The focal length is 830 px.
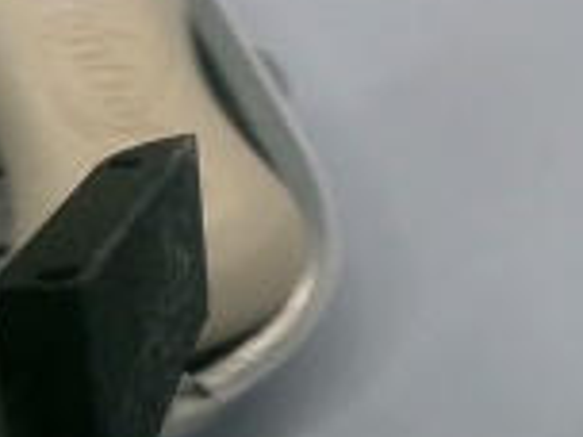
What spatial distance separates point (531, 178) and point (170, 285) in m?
0.13

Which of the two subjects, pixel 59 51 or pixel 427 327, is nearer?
pixel 59 51

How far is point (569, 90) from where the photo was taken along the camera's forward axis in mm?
211

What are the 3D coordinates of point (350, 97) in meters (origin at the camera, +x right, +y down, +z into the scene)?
(0.016, -0.031, 0.212)

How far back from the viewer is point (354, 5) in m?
0.22

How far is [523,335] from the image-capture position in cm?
19.1

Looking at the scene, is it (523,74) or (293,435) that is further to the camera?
(523,74)

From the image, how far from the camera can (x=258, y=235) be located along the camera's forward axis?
150 millimetres

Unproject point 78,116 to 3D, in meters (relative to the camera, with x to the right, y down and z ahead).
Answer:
(-0.037, -0.018, 0.153)

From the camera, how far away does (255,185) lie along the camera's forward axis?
153 mm

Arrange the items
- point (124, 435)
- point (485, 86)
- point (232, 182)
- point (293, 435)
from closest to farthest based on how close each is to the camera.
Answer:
1. point (124, 435)
2. point (232, 182)
3. point (293, 435)
4. point (485, 86)

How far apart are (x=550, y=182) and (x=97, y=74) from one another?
0.366 ft

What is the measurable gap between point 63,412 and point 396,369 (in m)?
0.12

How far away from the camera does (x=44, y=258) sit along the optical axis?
80 millimetres

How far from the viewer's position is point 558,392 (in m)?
0.19

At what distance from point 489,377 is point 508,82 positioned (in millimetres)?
77

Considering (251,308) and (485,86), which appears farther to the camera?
(485,86)

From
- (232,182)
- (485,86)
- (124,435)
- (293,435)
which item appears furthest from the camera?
(485,86)

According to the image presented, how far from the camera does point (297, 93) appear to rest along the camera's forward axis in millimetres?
213

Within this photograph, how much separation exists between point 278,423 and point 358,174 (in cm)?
6.3

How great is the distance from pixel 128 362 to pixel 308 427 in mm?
109

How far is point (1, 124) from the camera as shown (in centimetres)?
16.0

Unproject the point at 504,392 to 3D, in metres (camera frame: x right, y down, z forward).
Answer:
(0.049, 0.040, 0.186)
